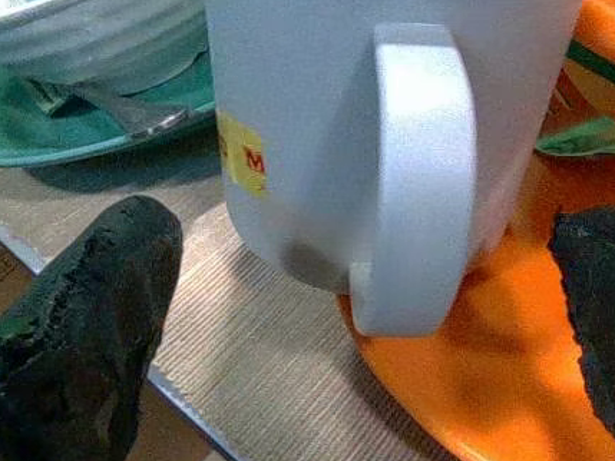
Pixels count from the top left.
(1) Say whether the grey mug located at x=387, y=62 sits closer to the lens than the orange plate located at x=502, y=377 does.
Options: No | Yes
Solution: Yes
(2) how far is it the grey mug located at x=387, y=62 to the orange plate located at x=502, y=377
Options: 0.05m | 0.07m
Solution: 0.07m
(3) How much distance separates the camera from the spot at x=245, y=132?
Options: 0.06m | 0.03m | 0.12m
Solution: 0.12m
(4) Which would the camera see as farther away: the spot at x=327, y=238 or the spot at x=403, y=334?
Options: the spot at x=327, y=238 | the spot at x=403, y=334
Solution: the spot at x=327, y=238
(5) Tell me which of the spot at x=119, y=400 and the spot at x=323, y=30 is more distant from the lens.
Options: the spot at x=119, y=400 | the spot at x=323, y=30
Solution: the spot at x=323, y=30
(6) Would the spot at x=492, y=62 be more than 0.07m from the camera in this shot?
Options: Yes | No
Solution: Yes
